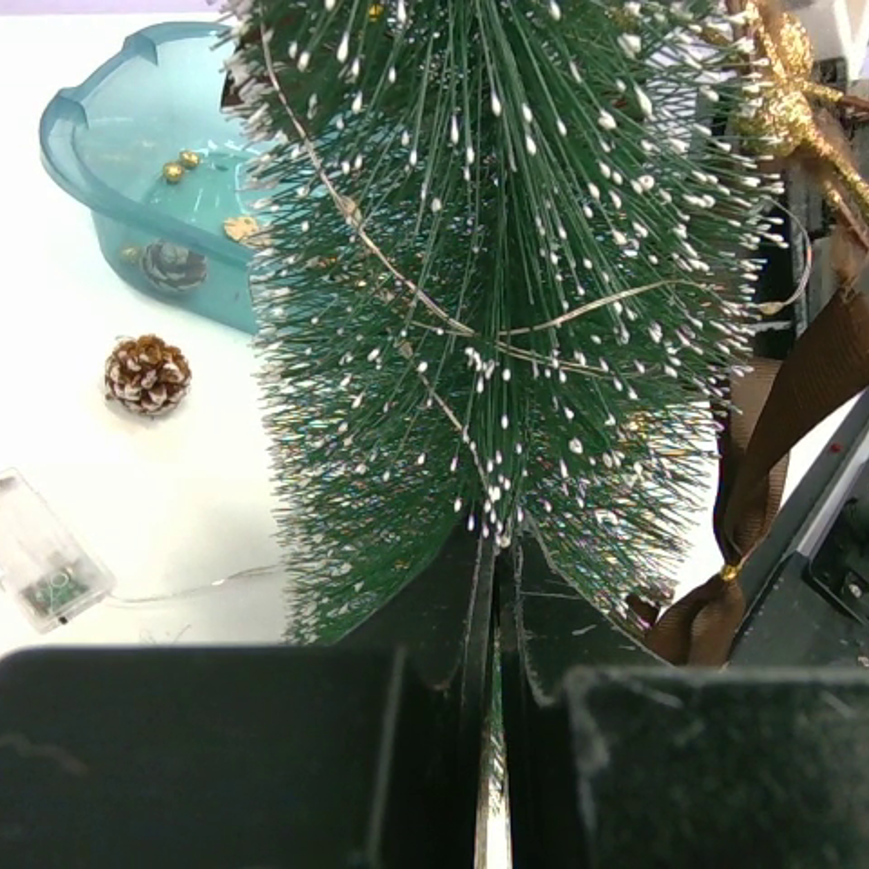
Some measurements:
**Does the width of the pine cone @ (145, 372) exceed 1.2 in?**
yes

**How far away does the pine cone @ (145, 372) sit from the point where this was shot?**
Somewhere near 0.377 m.

